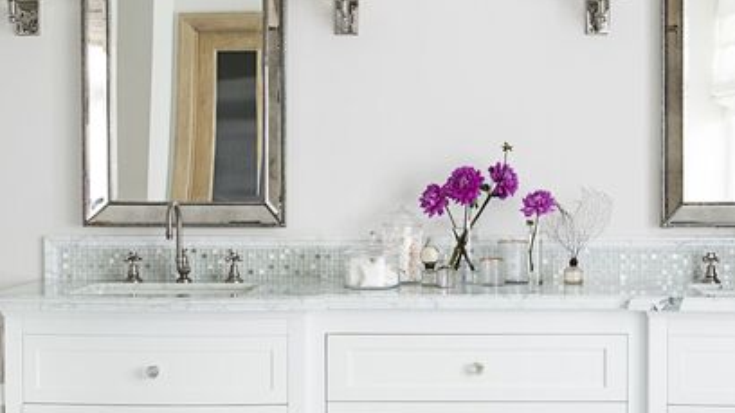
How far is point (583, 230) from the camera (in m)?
3.471
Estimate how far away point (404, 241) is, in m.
3.373
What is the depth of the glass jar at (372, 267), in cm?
319.7
